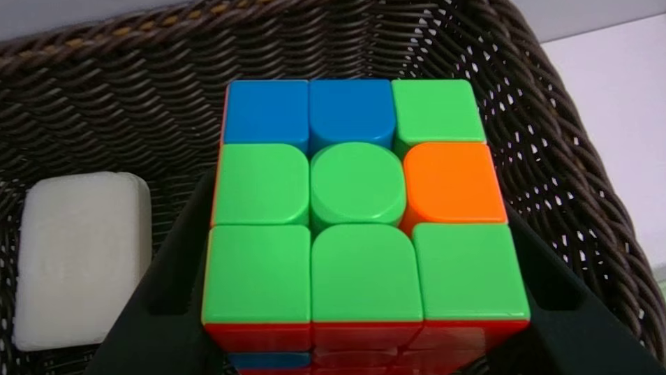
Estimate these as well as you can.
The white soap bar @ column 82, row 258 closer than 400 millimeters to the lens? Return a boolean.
True
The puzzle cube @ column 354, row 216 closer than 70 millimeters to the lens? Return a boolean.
False
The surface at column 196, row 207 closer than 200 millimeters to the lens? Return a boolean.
True
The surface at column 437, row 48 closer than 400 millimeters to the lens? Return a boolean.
True
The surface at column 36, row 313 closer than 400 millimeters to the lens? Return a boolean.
True
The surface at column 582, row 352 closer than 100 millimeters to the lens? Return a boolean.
True
